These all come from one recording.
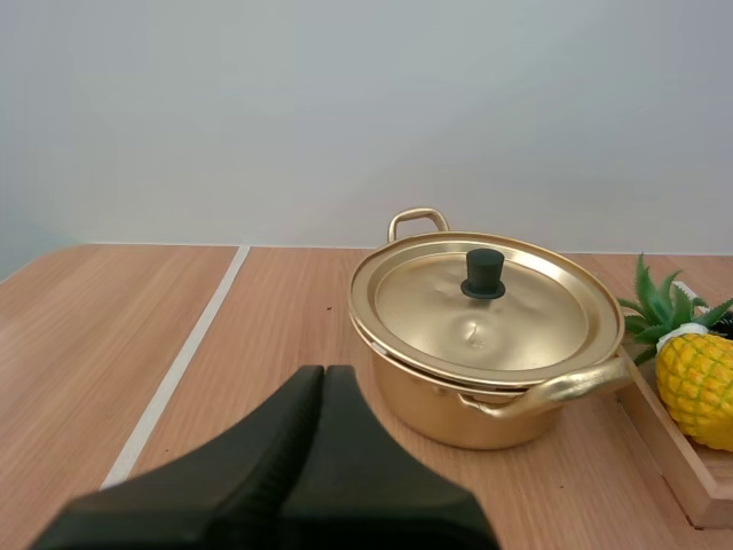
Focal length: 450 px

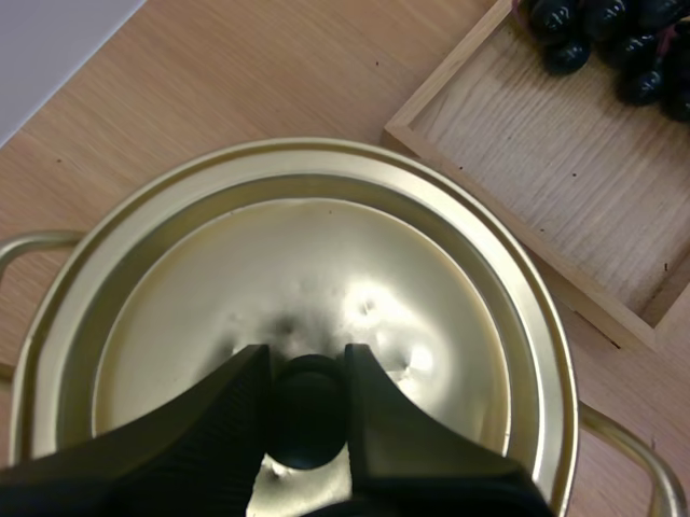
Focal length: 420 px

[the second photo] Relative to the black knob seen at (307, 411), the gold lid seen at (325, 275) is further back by 3.0 cm.
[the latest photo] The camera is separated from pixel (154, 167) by 21.5 cm.
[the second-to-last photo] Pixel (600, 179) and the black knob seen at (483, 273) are 26.3 cm apart.
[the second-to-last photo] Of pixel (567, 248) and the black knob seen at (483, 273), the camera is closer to the black knob seen at (483, 273).
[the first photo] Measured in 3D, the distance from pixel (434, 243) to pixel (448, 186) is 13.4 cm.
